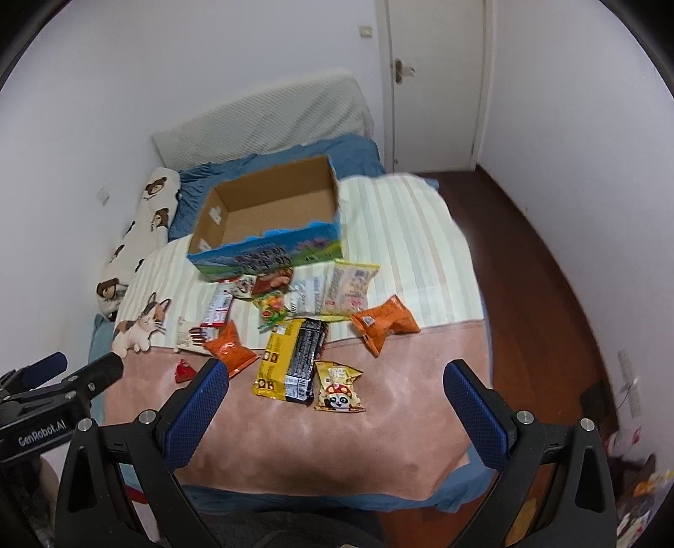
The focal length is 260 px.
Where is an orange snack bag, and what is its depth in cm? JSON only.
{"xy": [375, 322], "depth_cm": 39.2}
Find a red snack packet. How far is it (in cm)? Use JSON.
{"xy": [183, 369], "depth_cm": 44.5}
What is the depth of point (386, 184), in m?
0.62
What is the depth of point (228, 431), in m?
0.39
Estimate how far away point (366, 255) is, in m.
0.51
